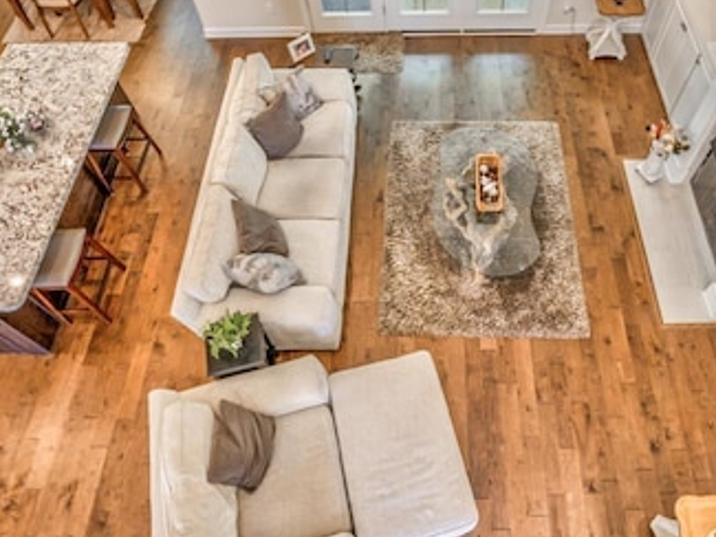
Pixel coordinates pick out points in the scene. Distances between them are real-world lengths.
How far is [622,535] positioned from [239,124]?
337cm

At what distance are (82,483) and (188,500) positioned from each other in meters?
1.29

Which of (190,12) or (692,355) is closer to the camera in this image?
(692,355)

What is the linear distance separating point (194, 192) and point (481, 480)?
2.98 metres

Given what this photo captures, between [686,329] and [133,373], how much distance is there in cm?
359

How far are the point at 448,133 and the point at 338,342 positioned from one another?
2005 mm

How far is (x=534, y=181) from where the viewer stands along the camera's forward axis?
4194mm

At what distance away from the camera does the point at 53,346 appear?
165 inches

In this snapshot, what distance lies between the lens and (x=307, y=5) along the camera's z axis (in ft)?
17.4

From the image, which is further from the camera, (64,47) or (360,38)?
(360,38)

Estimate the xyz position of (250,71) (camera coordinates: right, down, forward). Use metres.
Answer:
(-0.76, -1.45, 4.22)

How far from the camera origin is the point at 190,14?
5902 mm

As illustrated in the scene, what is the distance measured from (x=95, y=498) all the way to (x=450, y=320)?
230 centimetres

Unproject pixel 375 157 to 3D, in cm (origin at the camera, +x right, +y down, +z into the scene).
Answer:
(16, -93, 474)

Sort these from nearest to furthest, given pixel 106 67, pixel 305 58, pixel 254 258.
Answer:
pixel 254 258
pixel 106 67
pixel 305 58

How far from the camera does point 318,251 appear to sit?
380cm

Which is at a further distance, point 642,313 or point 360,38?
point 360,38

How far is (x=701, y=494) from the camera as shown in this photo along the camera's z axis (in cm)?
328

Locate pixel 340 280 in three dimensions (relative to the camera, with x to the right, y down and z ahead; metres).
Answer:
(-0.09, 0.05, 3.95)

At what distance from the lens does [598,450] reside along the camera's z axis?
11.3 ft

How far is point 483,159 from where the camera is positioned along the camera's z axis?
3.97 m

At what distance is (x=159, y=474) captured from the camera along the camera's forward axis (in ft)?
9.32

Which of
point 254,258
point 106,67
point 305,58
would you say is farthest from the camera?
point 305,58
